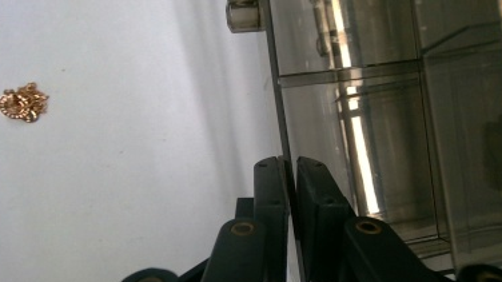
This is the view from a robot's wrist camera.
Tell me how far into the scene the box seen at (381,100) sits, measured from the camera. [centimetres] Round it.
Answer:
~16cm
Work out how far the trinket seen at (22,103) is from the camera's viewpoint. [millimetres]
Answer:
~145mm
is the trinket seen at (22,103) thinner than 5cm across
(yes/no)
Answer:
yes
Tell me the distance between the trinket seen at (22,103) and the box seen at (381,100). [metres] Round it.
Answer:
~0.19m
